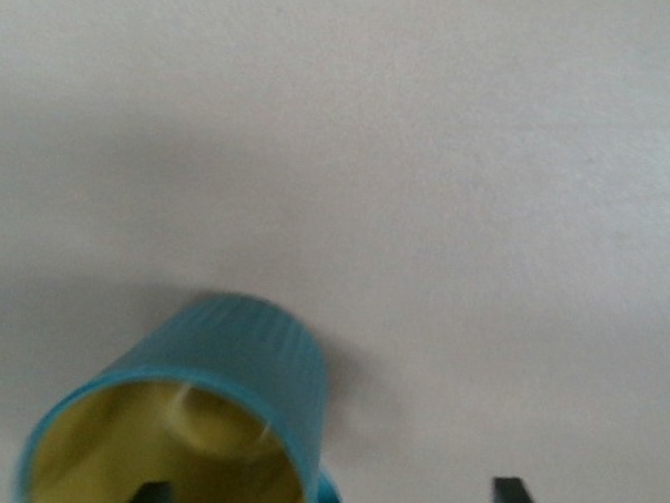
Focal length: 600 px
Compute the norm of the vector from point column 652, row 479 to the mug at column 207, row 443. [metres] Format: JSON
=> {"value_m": 0.195}
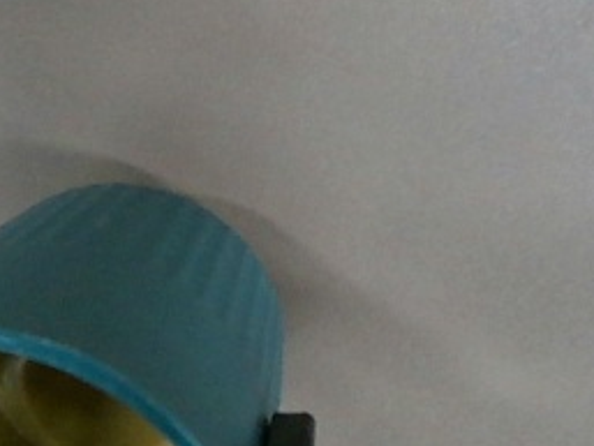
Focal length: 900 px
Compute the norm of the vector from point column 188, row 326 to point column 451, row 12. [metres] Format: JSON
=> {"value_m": 0.104}
